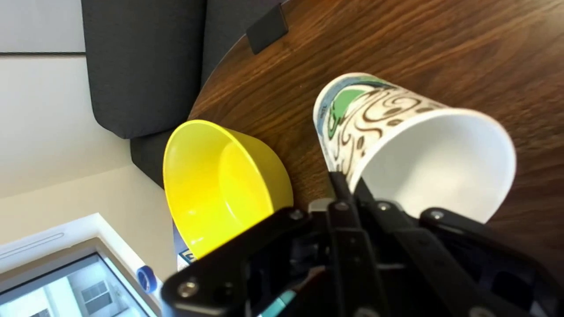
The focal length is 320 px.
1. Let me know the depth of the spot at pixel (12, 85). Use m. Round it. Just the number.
1.26
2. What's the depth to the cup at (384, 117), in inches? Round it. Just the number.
6
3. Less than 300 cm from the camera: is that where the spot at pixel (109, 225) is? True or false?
True
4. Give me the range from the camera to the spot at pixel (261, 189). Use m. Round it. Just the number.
0.38
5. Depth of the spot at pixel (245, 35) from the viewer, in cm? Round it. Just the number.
34
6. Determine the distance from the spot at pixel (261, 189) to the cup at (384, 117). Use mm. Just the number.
237
